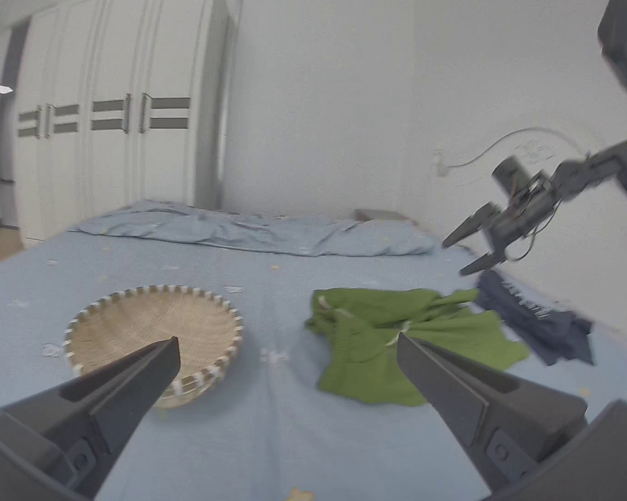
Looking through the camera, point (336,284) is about 710 mm away.
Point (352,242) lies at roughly 987 mm from the camera.
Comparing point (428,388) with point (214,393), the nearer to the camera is point (428,388).
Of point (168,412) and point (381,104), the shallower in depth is point (168,412).
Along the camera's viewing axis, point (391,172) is 1972 mm out.
